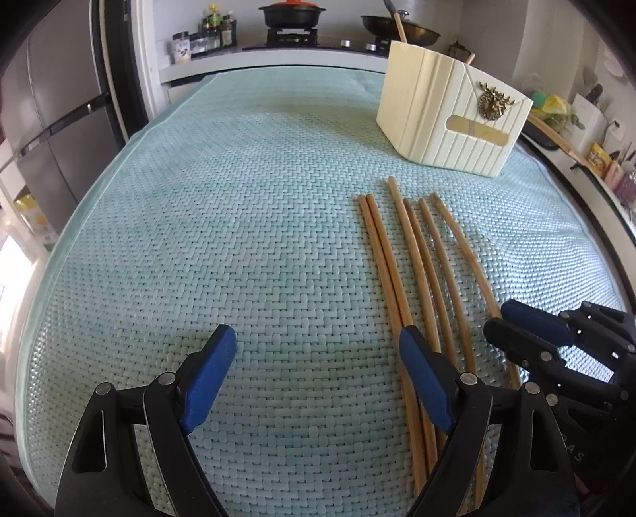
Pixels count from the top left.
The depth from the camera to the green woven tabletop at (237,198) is 0.183 meters.
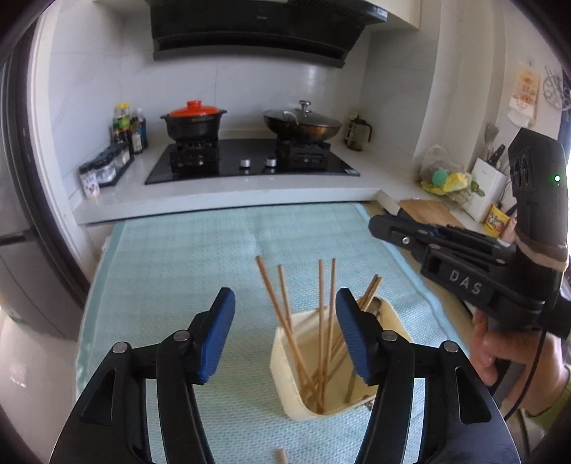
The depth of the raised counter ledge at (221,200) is 0.586 meters.
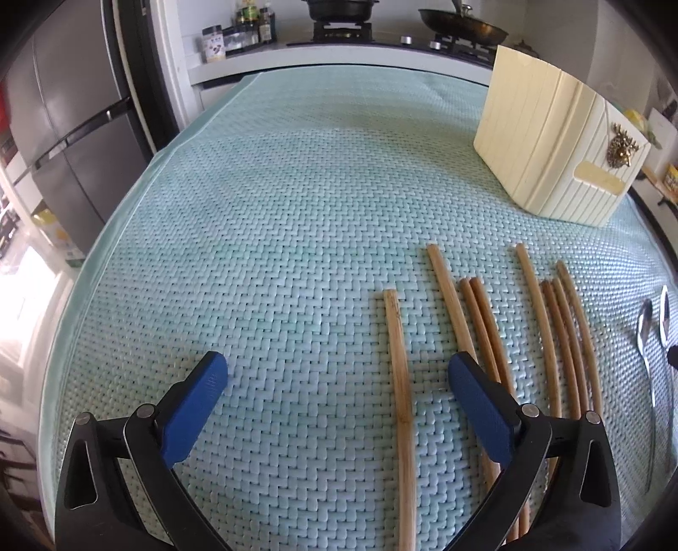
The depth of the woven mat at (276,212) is 0.166 meters.
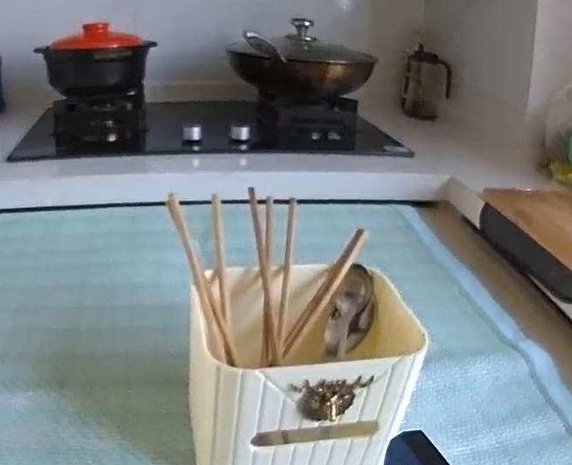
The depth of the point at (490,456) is 0.431 meters.
